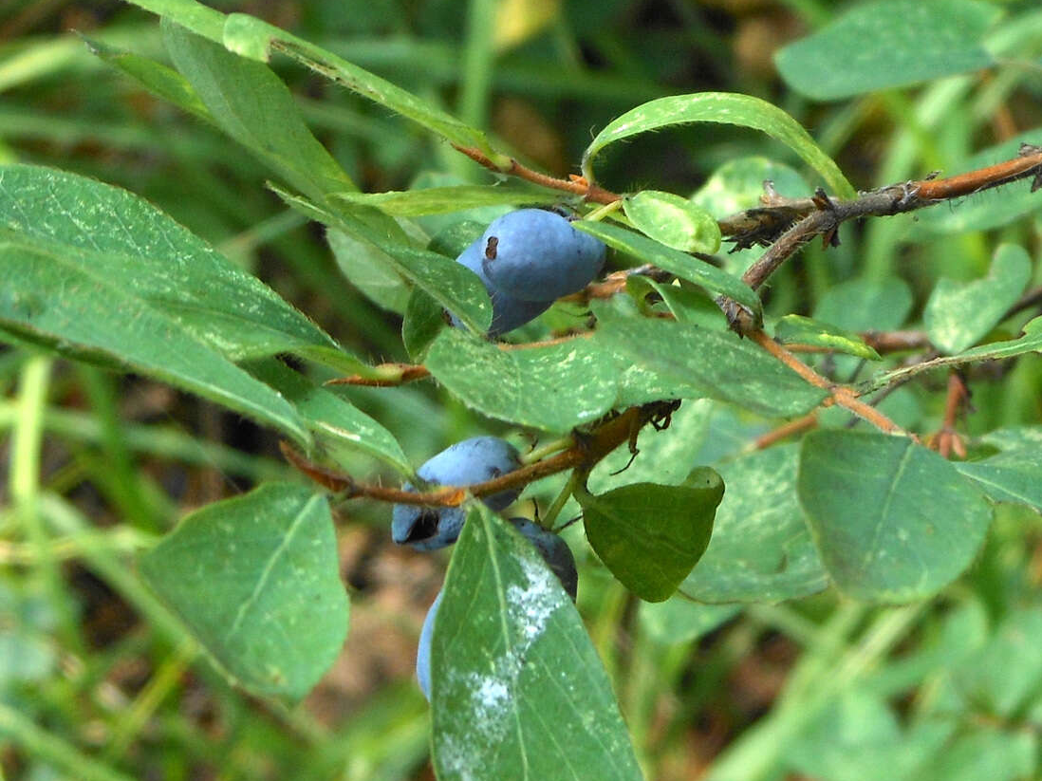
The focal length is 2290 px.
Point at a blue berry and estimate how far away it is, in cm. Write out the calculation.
Position in the image: (535, 257)
Edge pixels: (461, 257), (605, 259)
Apparent size = sqrt((605 - 461)^2 + (259 - 257)^2) = 144 px
Actual size ≈ 1.3 cm
Depth = focal length * actual size / apparent size = 2290 * 1.3 / 144 = 20.7 cm
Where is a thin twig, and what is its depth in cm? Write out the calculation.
Position in the image: (508, 482)
Edge pixels: (306, 478), (671, 412)
Apparent size = sqrt((671 - 306)^2 + (478 - 412)^2) = 371 px
Actual size ≈ 3.4 cm
Depth = focal length * actual size / apparent size = 2290 * 3.4 / 371 = 21.0 cm
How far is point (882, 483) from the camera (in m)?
0.19
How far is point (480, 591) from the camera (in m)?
0.19
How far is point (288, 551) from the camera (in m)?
0.19
